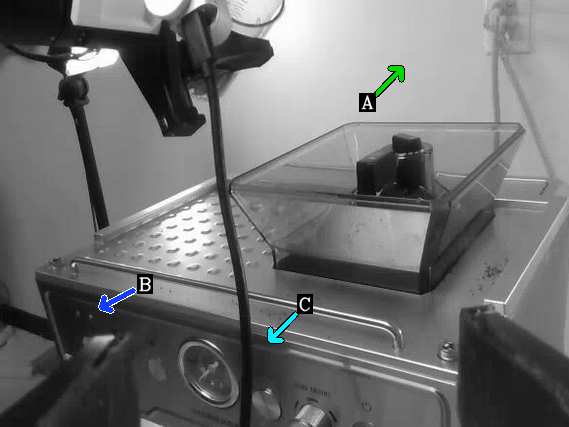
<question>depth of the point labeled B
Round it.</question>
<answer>38 centimetres</answer>
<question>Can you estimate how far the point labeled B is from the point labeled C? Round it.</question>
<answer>13 centimetres</answer>
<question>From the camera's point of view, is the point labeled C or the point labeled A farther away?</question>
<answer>the point labeled A</answer>
